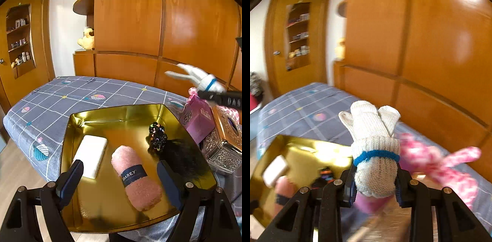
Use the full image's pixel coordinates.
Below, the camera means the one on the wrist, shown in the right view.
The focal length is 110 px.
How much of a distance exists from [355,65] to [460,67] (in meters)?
0.48

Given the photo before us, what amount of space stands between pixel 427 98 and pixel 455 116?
117 millimetres

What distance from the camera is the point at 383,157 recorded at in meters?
0.09

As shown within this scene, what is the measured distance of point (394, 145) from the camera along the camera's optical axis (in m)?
0.10

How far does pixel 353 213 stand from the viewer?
0.613 ft

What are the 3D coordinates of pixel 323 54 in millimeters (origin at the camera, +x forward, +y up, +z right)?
(1586, 1129, -805)

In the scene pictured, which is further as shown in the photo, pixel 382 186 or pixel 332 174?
pixel 332 174

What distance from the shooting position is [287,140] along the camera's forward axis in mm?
307

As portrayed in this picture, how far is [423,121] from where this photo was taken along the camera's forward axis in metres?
0.41

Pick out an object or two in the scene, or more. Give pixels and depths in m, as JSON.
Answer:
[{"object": "tray", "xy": [303, 154], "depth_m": 0.297}, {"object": "white knit glove", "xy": [373, 141], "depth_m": 0.099}]

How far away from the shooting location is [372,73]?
492 mm

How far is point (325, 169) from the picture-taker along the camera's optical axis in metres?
0.24

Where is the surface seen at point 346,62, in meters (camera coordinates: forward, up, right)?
(0.587, 0.337, -0.143)

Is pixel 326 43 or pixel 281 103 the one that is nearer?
pixel 281 103

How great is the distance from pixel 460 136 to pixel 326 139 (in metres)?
0.46

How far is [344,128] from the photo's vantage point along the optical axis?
1.329 feet

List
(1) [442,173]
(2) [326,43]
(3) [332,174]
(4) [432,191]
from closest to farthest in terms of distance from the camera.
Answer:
(4) [432,191] < (1) [442,173] < (3) [332,174] < (2) [326,43]

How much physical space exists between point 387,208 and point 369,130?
0.12m
